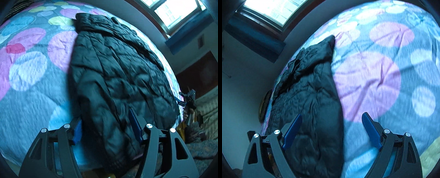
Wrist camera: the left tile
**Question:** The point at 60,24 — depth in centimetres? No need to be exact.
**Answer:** 18 cm

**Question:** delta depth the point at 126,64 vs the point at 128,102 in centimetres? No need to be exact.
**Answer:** 4 cm

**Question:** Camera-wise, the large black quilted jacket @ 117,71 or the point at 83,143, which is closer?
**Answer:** The point at 83,143

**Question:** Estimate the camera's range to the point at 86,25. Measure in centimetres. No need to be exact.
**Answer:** 19 cm

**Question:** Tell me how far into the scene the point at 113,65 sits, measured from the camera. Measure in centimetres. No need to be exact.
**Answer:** 16 cm

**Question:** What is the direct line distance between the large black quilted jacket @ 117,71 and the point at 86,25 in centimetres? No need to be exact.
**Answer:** 18 cm

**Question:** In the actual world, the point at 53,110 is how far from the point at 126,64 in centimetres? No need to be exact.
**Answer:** 18 cm

